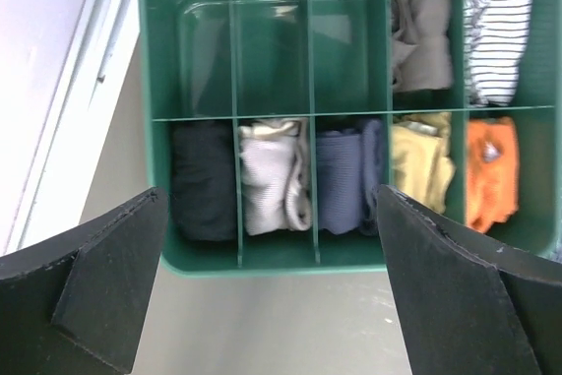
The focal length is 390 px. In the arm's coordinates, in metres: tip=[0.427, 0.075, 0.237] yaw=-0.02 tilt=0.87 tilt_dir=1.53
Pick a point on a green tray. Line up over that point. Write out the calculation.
Green tray: pixel (283, 28)
Spot straight below the gripper: (267, 169)
Error right in the image: about 0.015 m
Error up in the image: about 0.126 m
Image right, in the arm's axes = (cos(yaw), sin(yaw)) = (cos(-0.02), sin(-0.02)) = (1.000, -0.020)
Image up, in the arm's axes = (-sin(yaw), cos(yaw)) = (0.020, 1.000)
Move = error right * image right + error up * image up = 0.015 * (1.000, -0.020) + 0.126 * (0.020, 1.000) = (0.018, 0.126) m
Goal = tip + move = (0.427, 0.075) + (0.018, 0.126) = (0.445, 0.201) m
Distance to move = sqrt(0.018^2 + 0.126^2) = 0.127 m
Lined up before moving (within 0.02 m)? 0.127 >= 0.02, so no
